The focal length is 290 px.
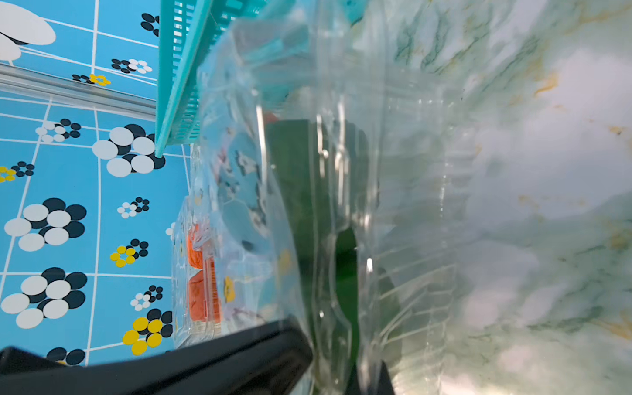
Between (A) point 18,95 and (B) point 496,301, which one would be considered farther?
(A) point 18,95

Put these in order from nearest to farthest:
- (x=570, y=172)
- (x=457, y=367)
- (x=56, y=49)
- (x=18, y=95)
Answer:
1. (x=570, y=172)
2. (x=457, y=367)
3. (x=56, y=49)
4. (x=18, y=95)

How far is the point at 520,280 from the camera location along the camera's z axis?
0.375 ft

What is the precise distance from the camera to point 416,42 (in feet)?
0.581

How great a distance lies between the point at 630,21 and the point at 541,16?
1.29 inches

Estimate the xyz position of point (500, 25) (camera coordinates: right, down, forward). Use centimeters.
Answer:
(9.0, -7.7, 13.3)

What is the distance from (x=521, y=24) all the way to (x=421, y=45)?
5.8 cm

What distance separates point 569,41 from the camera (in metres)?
0.108

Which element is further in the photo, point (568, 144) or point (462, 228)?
point (462, 228)

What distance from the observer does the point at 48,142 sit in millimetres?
733

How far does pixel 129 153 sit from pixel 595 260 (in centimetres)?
90.8

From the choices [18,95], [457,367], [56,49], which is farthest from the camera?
[18,95]

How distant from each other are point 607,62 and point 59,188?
0.904 meters

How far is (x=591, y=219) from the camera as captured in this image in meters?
0.096

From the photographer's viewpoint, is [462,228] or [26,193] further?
[26,193]

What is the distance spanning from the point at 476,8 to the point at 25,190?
0.866 metres

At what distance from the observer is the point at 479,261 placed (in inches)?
5.12

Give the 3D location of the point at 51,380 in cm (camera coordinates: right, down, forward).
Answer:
(-5.7, 3.7, 7.2)

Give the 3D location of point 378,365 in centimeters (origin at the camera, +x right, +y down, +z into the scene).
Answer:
(2.0, 4.8, 8.5)

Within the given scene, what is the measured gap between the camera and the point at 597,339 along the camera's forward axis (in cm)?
9.0

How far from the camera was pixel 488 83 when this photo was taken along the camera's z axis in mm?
135

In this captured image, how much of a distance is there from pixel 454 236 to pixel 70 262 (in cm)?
81.1

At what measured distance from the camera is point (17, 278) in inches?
25.72
